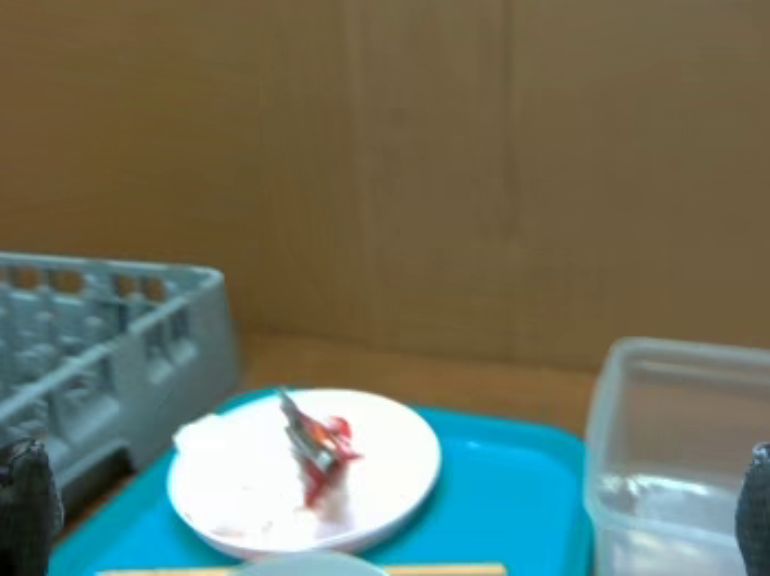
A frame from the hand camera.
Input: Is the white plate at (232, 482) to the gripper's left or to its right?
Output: left
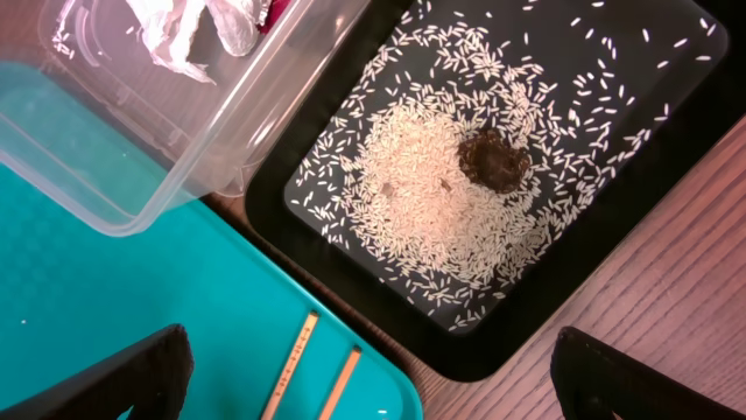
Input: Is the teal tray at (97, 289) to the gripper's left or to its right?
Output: left
